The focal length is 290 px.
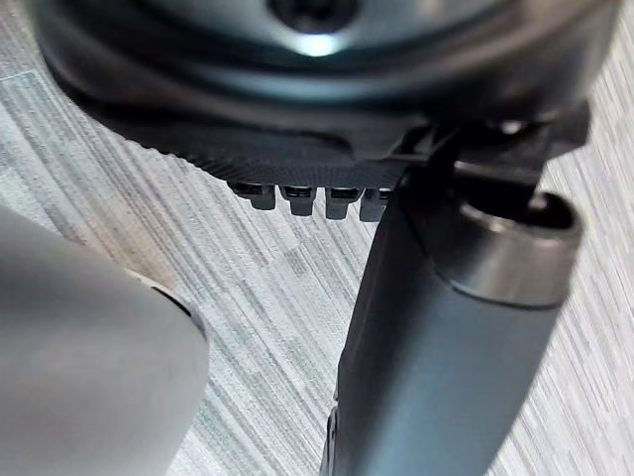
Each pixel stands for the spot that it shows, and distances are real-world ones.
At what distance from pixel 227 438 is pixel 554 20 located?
70.9 cm

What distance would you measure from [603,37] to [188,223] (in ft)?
1.957

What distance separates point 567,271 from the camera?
1.64 inches

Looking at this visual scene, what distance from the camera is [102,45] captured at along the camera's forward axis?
42 millimetres

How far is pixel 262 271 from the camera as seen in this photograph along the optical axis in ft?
2.004

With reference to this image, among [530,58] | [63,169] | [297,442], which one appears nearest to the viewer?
[530,58]

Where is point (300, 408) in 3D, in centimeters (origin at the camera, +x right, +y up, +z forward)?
(-6.3, -33.5, 64.2)

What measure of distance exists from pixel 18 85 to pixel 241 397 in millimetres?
661

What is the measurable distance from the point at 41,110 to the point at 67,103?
41mm

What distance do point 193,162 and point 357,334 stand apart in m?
0.054

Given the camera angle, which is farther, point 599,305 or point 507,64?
point 599,305

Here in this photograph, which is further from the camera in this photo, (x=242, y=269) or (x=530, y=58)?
(x=242, y=269)

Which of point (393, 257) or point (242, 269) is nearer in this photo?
point (393, 257)

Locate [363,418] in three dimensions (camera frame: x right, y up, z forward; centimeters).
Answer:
(0.7, -3.5, 6.2)

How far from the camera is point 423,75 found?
0.042 metres

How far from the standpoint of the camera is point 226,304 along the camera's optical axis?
22.88 inches

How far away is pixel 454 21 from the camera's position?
0.120 feet

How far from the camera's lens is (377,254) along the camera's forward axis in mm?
59

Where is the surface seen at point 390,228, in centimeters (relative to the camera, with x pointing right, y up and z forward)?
(1.1, 0.5, 5.5)

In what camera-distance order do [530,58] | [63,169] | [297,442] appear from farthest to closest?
[297,442] > [63,169] > [530,58]

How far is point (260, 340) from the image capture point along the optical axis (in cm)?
60.8

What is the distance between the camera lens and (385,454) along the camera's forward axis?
0.204 feet

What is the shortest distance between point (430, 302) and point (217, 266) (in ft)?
1.899
